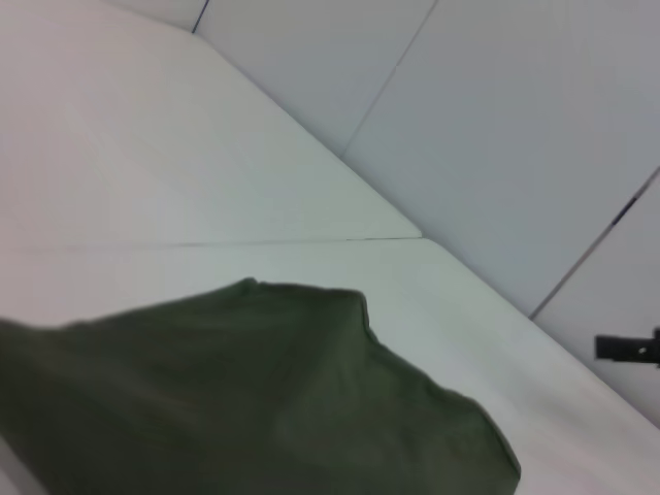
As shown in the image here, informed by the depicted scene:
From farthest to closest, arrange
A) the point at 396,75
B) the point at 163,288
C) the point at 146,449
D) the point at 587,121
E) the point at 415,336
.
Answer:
the point at 396,75, the point at 587,121, the point at 415,336, the point at 163,288, the point at 146,449

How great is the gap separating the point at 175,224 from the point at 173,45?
0.528 meters

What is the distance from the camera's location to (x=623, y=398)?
2.460 ft

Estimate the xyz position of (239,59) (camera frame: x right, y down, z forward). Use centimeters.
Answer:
(-13.7, -31.8, 104.4)

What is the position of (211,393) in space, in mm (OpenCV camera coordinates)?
(-65, 83, 368)

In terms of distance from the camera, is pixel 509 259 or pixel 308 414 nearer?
pixel 308 414

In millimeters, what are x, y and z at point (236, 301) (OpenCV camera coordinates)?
(-64, 37, 464)

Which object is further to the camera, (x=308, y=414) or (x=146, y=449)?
(x=308, y=414)

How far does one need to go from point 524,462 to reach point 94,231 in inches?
14.69

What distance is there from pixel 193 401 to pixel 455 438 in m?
0.195

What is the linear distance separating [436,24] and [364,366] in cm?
56.5

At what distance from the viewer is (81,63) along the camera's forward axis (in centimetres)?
68.5

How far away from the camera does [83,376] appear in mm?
330

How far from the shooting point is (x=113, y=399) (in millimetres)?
328

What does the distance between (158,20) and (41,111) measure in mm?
530

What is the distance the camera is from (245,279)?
0.496m

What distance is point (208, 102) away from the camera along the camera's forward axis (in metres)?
0.819

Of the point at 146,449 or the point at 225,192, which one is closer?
the point at 146,449

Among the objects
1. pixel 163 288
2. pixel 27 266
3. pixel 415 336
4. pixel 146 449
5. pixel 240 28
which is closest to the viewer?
pixel 146 449

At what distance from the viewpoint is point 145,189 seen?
21.04 inches

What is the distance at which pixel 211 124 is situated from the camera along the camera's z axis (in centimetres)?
75.7

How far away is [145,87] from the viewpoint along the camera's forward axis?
734 mm

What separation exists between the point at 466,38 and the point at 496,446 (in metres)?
0.569
